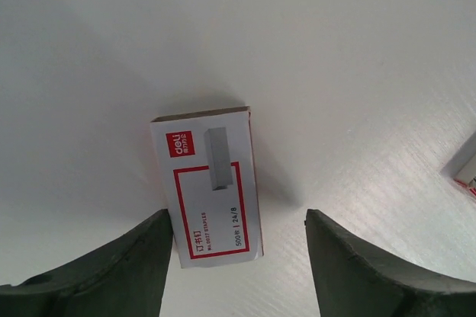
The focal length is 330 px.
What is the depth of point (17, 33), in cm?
11.9
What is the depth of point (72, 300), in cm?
6.1
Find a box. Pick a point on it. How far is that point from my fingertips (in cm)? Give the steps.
Where the fingertips would meet: pixel (238, 217), depth ~ 14.9 cm
Box: pixel (201, 139), depth ~ 12.8 cm
Forward = object depth - fingertip depth = 12.8 - 14.9 = -2.1 cm
Right of the fingertips ~ -1.4 cm
Down from the fingertips ~ -3.2 cm
Distance = sqrt(forward**2 + right**2 + down**2) = sqrt((-2.1)**2 + (-1.4)**2 + (-3.2)**2) = 4.1 cm
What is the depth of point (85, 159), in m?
0.139
